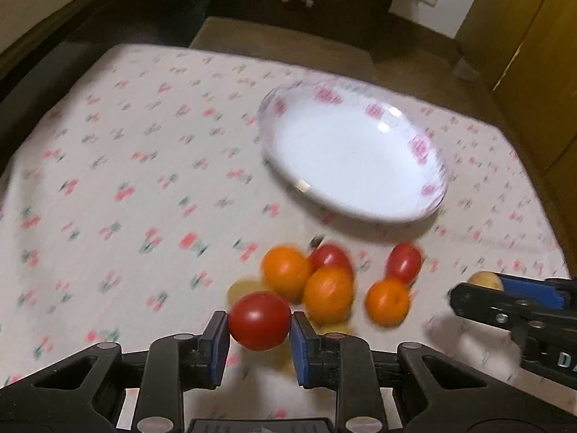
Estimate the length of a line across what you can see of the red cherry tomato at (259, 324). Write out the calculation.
Physical size ≈ 2.6 cm
Edge pixels: (259, 291), (259, 350)
Size in the image = 350 − 291 = 59 px
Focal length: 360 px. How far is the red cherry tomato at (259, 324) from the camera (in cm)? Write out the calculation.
Depth = focal length × physical size ÷ size in the image = 360 × 2.6 ÷ 59 = 15.9 cm
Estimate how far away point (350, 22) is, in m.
0.930
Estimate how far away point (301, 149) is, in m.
0.318
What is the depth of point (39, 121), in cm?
28.1
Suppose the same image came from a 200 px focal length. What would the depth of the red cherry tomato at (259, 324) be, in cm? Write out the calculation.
Depth = focal length × physical size ÷ size in the image = 200 × 2.6 ÷ 59 = 8.8 cm
